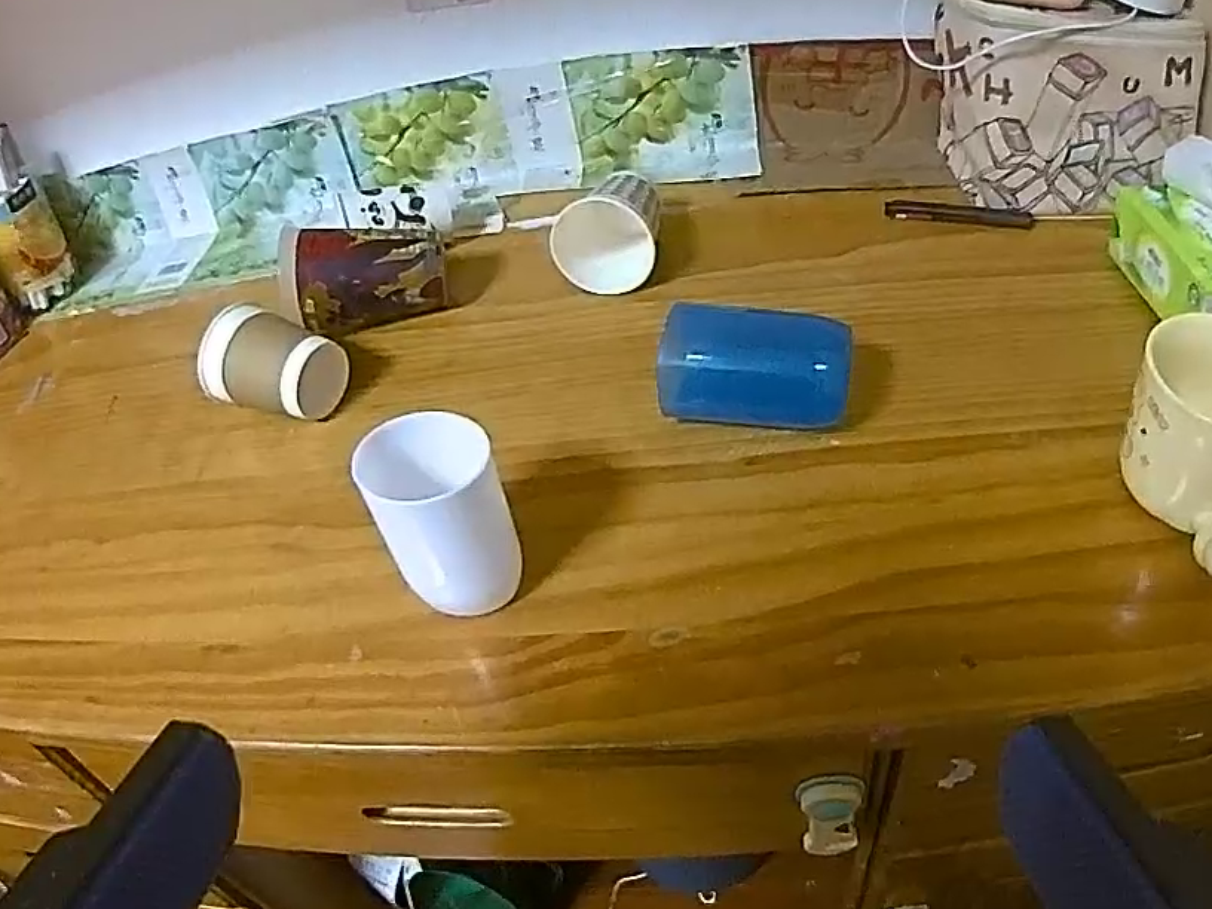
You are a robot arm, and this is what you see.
Prompt: To reach the blue cup at pixel (728,361), which way would the tissue box at pixel (1174,247) need to slide across the image, right or left?
Response: Left

Prompt: Camera directions only: what left/right, up/down and forward/back move takes the tissue box at pixel (1174,247) to the white cup at pixel (431,516)? [centimeters]
Response: Left 42.3 centimetres; down 15.6 centimetres; back 9.7 centimetres

Prompt: In this photo, which way must the white cup at pixel (431,516) travel vertically to reach the blue cup at pixel (728,361): up or down?
Response: Up

Prompt: is the blue cup at pixel (728,361) more than 10 centimetres across
True or false?
Response: False

Prompt: Given a 3.9 centimetres finger opening, is the white cup at pixel (431,516) too wide? True or false?
Response: True

